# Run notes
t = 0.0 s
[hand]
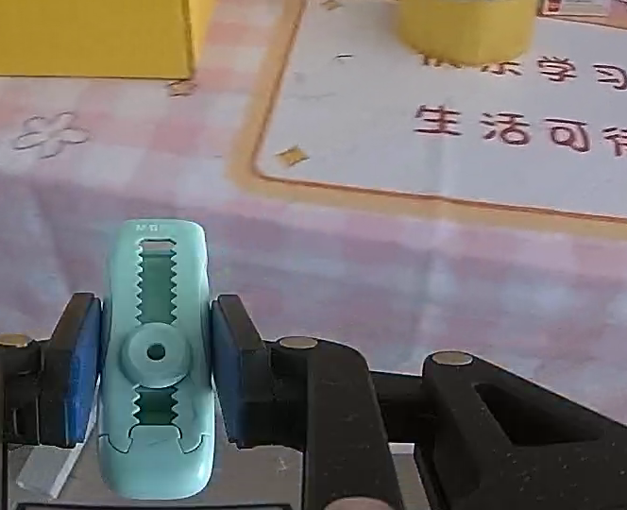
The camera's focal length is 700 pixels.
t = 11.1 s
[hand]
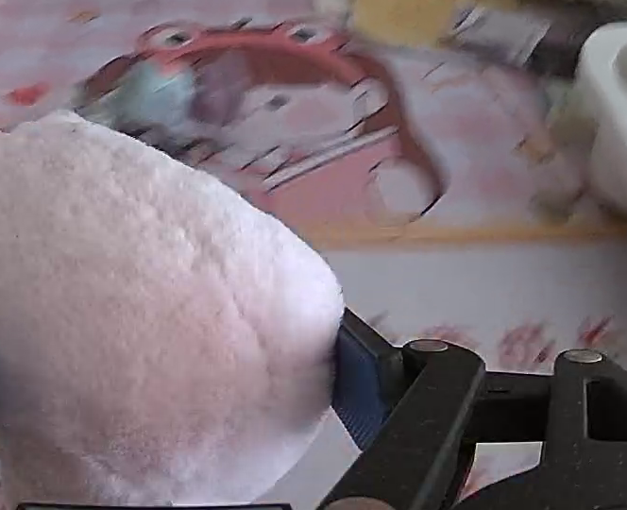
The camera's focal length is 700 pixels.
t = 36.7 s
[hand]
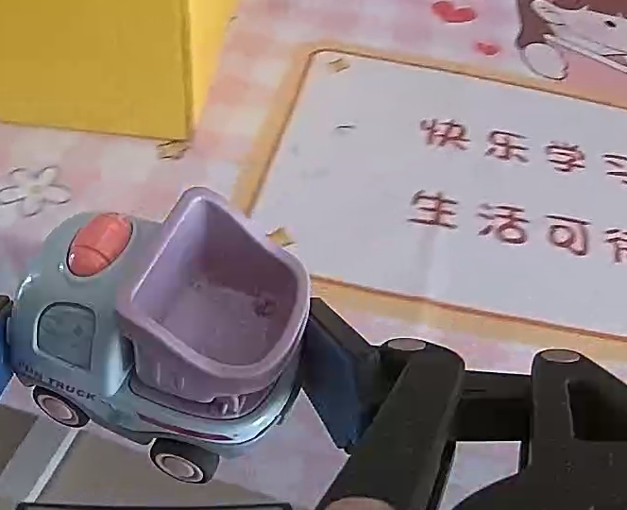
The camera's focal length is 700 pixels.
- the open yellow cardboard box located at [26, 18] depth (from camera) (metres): 0.31
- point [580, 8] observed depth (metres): 0.51
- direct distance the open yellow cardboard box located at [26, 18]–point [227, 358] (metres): 0.27
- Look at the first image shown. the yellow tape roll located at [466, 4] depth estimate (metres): 0.37
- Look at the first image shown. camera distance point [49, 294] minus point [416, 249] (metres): 0.09
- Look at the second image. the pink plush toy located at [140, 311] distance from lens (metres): 0.11
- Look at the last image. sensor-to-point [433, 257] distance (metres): 0.33
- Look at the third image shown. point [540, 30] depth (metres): 0.48
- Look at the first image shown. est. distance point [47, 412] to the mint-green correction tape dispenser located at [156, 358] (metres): 0.04
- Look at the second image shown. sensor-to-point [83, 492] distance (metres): 0.11
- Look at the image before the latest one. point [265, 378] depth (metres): 0.12
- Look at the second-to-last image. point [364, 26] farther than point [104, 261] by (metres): 0.35
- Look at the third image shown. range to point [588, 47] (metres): 0.47
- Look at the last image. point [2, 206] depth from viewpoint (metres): 0.33
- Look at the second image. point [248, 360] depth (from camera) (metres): 0.11
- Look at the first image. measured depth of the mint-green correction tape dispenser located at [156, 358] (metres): 0.13
